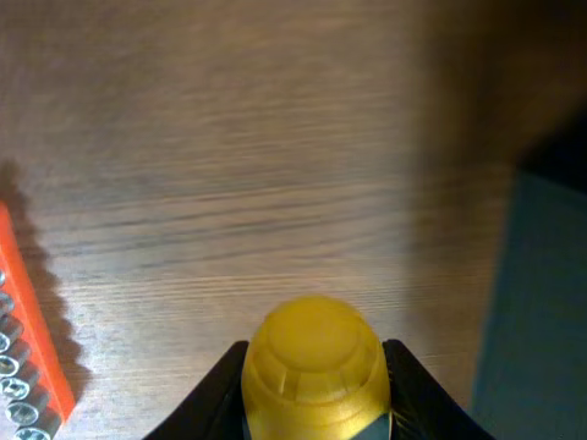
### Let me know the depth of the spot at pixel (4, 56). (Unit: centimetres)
I'd estimate 15.1 cm.

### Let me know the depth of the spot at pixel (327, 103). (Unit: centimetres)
I'd estimate 15.7 cm.

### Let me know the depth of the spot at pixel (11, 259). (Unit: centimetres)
I'd estimate 17.3 cm.

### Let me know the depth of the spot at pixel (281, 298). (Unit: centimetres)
I'd estimate 19.0 cm.

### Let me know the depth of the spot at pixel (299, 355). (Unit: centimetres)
I'd estimate 7.1 cm.

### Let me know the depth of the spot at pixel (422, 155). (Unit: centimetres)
I'd estimate 16.5 cm.

